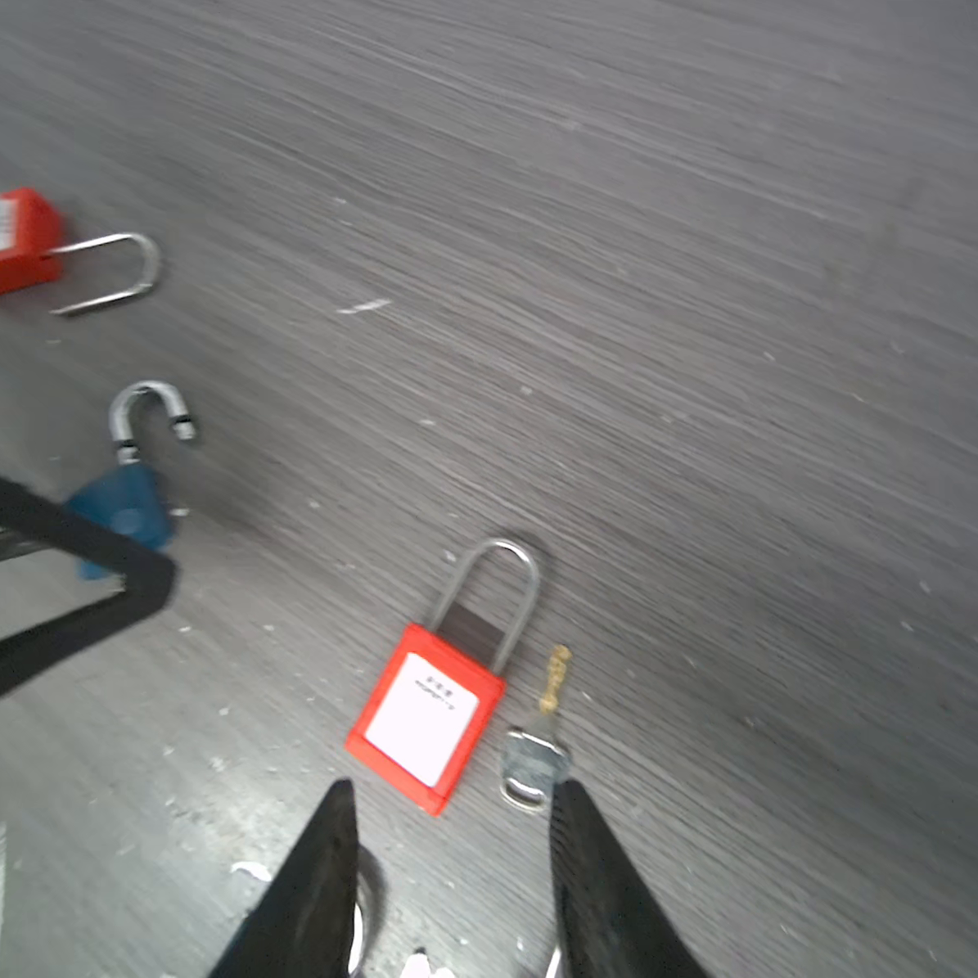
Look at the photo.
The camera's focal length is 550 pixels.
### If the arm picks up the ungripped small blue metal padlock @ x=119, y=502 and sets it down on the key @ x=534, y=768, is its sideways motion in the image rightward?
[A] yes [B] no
A

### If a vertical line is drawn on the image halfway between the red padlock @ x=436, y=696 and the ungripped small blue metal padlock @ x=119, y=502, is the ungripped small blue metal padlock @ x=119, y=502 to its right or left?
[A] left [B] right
A

